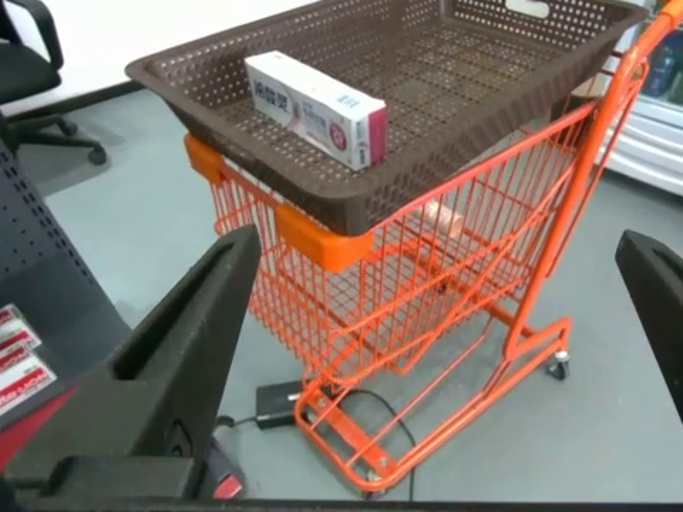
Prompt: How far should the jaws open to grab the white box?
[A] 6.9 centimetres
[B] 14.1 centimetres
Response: [A] 6.9 centimetres

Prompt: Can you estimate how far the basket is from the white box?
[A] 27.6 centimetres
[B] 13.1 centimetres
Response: [B] 13.1 centimetres

